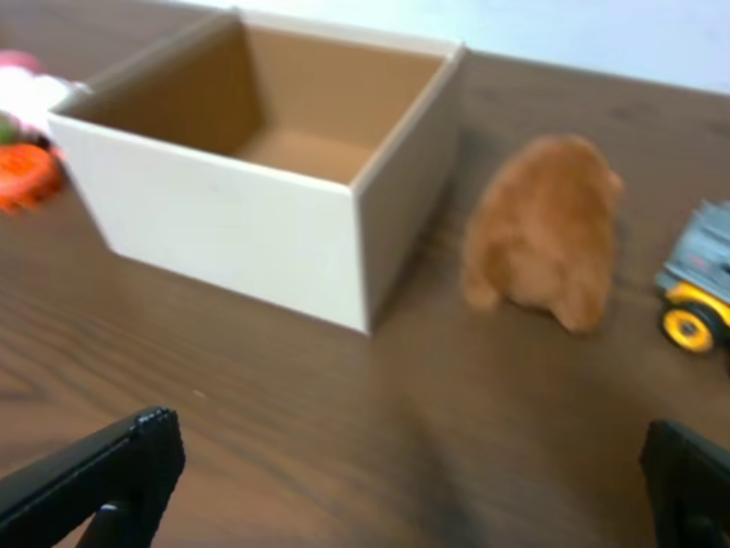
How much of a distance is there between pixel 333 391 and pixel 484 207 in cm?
13.0

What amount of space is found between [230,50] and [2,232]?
0.685ft

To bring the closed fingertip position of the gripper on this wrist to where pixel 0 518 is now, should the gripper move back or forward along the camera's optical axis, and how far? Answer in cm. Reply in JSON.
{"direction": "back", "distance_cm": 3.1}

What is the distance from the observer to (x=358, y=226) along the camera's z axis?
0.23 metres

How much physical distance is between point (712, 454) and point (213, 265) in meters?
0.28

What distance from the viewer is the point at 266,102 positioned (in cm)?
43.8

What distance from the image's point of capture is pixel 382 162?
0.753 feet

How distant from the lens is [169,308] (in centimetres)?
31.4

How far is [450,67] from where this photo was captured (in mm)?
298

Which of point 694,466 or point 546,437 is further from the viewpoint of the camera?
point 546,437

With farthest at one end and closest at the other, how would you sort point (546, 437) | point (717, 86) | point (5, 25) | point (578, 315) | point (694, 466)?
point (5, 25) → point (717, 86) → point (578, 315) → point (546, 437) → point (694, 466)

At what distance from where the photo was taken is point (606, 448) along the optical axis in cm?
23.5

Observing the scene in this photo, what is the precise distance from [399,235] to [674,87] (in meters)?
0.41

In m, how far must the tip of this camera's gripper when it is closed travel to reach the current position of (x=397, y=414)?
0.17

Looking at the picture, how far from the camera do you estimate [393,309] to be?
0.998ft

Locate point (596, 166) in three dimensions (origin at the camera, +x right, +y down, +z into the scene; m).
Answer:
(0.127, -0.059, 0.260)

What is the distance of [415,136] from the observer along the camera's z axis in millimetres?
259

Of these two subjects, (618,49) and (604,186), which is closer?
(604,186)

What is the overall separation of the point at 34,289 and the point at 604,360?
1.156 ft

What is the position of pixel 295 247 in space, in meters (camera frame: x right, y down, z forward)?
(-0.035, -0.014, 0.258)

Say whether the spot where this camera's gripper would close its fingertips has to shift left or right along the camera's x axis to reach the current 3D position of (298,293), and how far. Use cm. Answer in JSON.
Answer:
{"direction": "left", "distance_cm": 4.5}

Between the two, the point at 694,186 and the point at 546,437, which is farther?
the point at 694,186

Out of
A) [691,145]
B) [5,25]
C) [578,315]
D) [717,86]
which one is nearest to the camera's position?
[578,315]

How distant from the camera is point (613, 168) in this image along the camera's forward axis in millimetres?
399

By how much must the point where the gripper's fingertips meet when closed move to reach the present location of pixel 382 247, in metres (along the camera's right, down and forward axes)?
(0.002, -0.049, 0.173)

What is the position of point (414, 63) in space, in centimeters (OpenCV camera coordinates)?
(3.6, -15.1, 35.1)

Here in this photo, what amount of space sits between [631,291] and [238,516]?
0.855 feet
